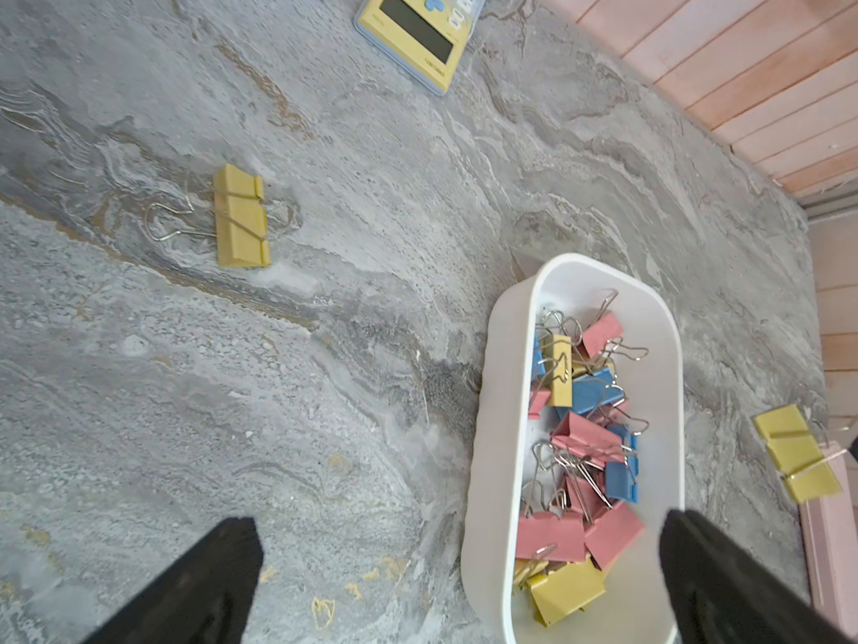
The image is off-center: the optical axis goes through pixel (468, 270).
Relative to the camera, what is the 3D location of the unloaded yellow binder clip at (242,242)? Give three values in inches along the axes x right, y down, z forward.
(-4.6, -0.8, 9.1)
